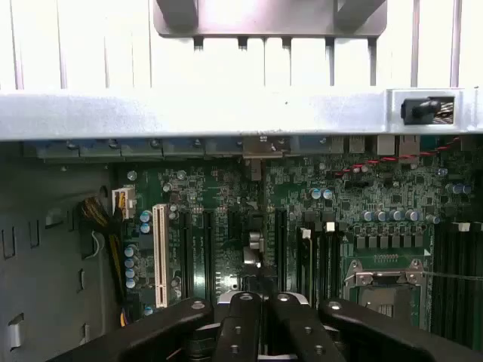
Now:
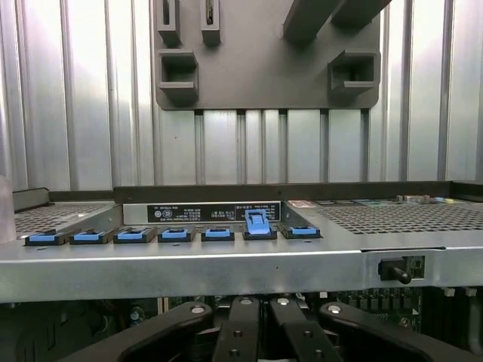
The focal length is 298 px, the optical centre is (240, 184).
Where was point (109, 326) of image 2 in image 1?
[100, 252]
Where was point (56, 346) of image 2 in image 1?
[40, 247]
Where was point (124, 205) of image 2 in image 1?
hidden
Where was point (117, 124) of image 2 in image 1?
[112, 53]
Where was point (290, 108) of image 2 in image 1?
[294, 37]
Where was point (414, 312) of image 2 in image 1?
[426, 253]
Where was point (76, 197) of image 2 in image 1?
hidden
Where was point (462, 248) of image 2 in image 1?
out of view
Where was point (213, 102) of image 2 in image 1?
[213, 29]
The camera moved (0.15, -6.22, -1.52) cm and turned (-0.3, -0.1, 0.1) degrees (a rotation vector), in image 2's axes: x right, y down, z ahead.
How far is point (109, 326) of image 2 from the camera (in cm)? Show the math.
Same point in image 1: (100, 252)
Lens distortion: small
Without the rotation = (100, 252) rotated by (0.3, 0.1, -0.1) degrees = (101, 251)
Shift in y = 251 − 326 = -75 px
Pixels from centre = 251 − 184 = 67 px
Depth = (focal length × move down − pixels from centre × move ahead) / shift = (298 × (-6.22) − 67 × (-1.52)) / (-75) = (-1853.56 − (-101.84)) / (-75) = -1751.72 / (-75) = 23.4 cm
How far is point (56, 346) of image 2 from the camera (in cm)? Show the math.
Same point in image 1: (40, 247)
Lens distortion: small
Without the rotation = (40, 247) rotated by (0.3, 0.1, -0.1) degrees = (41, 246)
Shift in y = 246 − 346 = -100 px
Pixels from centre = 246 − 184 = 62 px
Depth = (focal length × move down − pixels from centre × move ahead) / shift = (298 × (-6.22) − 62 × (-1.52)) / (-100) = (-1853.56 − (-94.24)) / (-100) = -1759.32 / (-100) = 17.6 cm
